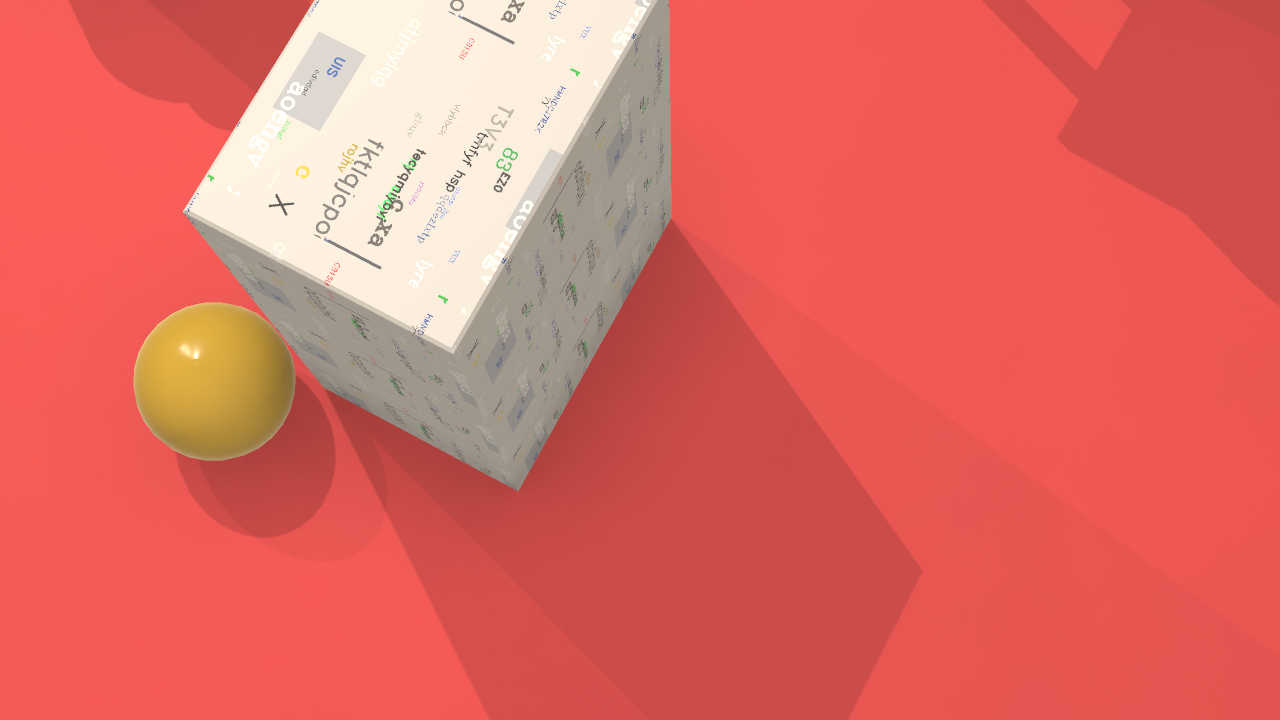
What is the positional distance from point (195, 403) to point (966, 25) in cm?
24.6

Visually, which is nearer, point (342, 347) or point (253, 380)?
point (342, 347)

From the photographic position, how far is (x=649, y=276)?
0.540 meters

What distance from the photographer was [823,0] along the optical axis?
1.834 feet

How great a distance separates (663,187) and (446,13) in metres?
0.128

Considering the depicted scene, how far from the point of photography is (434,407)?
0.456 m

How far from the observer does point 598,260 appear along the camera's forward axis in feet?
1.540

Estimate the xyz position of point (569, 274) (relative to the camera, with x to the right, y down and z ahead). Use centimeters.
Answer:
(-1.6, -2.0, 44.4)

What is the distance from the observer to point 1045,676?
0.510 metres

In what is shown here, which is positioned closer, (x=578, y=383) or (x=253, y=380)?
(x=253, y=380)

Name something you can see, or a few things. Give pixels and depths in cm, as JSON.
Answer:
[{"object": "ball", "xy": [214, 381], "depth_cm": 49.1}]

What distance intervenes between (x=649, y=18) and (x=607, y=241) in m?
0.088

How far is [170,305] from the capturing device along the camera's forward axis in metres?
0.540

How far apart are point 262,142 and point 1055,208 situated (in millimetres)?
251

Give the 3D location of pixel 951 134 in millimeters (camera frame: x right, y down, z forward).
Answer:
(90, -65, 548)

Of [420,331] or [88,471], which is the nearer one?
[420,331]

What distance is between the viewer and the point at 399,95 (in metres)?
0.386

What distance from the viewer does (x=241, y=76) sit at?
0.557 m
